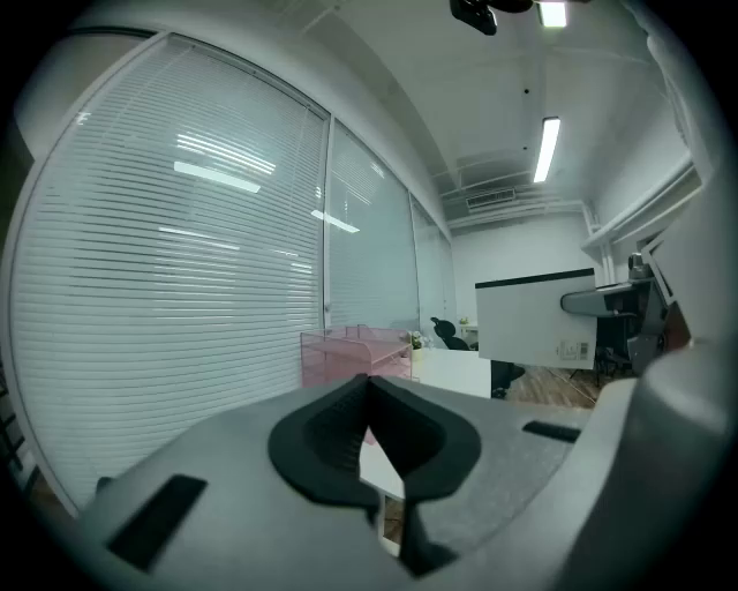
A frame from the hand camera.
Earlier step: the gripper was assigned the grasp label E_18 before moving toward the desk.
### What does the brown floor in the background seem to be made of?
Wood or wood-look planks

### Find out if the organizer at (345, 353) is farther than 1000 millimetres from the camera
No

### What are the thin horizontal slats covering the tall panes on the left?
Window blinds

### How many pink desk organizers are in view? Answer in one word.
One

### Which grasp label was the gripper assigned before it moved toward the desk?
E_18

